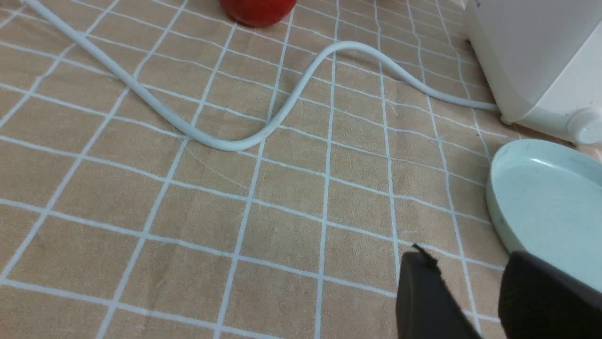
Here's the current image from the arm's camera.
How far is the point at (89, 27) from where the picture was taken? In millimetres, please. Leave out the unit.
293
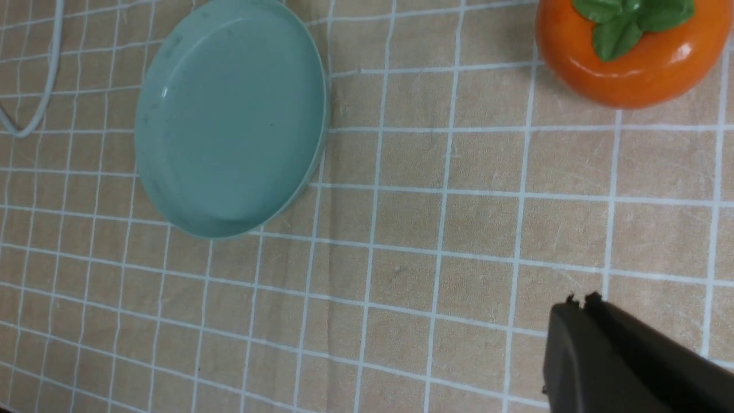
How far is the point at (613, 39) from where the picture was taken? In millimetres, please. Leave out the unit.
249
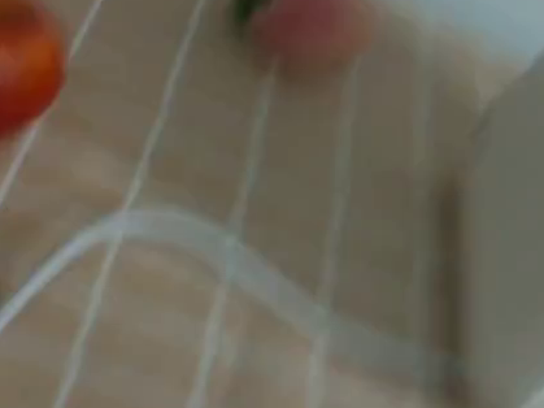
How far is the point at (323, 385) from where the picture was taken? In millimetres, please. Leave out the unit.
504
